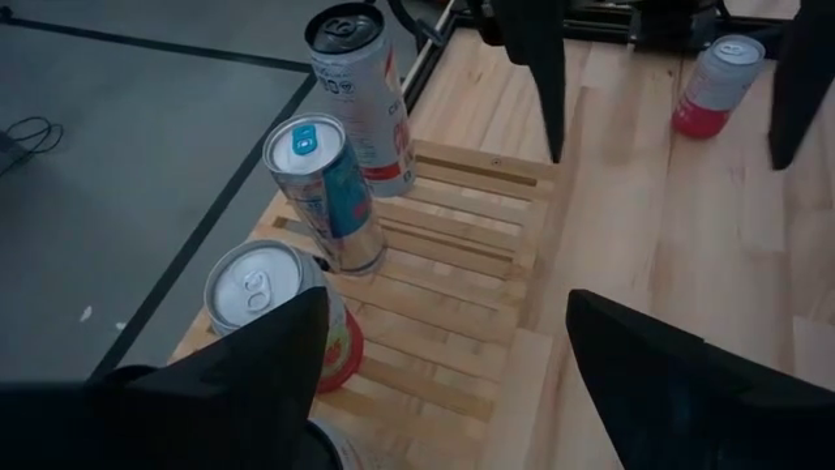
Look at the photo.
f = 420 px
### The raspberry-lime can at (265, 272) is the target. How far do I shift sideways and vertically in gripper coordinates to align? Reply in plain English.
In the gripper's own frame, pointing the fingers straight at the raspberry-lime can at (265, 272) calls for a shift of 9.2 centimetres to the left and 3.8 centimetres down.

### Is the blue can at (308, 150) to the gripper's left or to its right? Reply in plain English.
To reach the blue can at (308, 150), the hand has to go left.

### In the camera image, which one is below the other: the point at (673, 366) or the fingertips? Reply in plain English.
The point at (673, 366) appears below the fingertips in the camera image.

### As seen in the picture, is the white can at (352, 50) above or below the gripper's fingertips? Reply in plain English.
The white can at (352, 50) appears above the gripper's fingertips in the picture.

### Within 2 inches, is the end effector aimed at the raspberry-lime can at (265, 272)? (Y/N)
N

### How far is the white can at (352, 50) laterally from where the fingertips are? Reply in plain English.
Taken left-right from the claw, the white can at (352, 50) is located 5.2 centimetres to the left.

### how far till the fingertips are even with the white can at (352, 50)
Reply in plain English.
The approach depth from the fingertips to the white can at (352, 50) is about 18.7 centimetres.

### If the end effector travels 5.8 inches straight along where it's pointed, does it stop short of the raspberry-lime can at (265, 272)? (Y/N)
N

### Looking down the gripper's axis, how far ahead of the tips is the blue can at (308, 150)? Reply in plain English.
The blue can at (308, 150) lies ahead of the gripper tips, along the gripper axis, by 15.4 centimetres.

